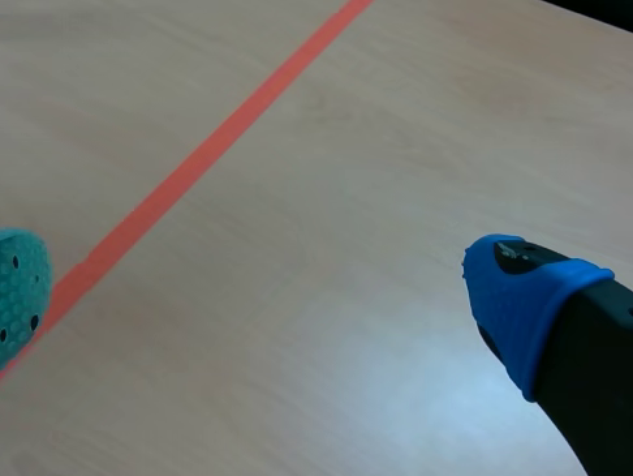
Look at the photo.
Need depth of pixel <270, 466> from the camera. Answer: 27.8 cm.
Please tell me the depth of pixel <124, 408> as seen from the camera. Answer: 28.6 cm.
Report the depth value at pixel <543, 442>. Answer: 30.1 cm.
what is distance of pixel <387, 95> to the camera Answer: 46.1 cm.
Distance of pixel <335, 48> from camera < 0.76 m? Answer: Yes.
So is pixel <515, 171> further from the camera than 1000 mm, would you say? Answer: No.
